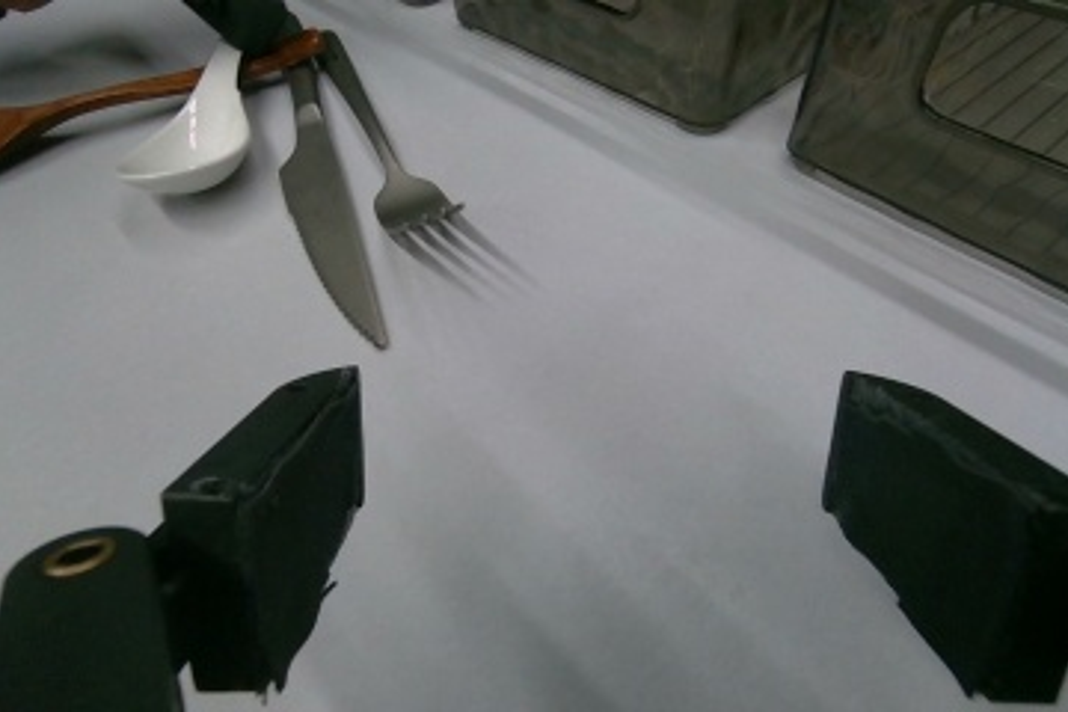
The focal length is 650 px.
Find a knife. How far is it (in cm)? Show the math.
Pixel: (310, 173)
Edge pixels: (293, 218), (351, 203)
Apparent span = √((351 − 293)² + (218 − 203)²) = 60 px
True span ≈ 2.0 cm
Depth = focal length × true span / apparent span = 650 × 2.0 / 60 = 21.7 cm
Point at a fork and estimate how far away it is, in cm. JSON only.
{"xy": [413, 206], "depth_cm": 21.1}
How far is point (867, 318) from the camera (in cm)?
17.0
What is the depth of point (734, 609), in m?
0.126
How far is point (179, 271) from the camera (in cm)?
20.4
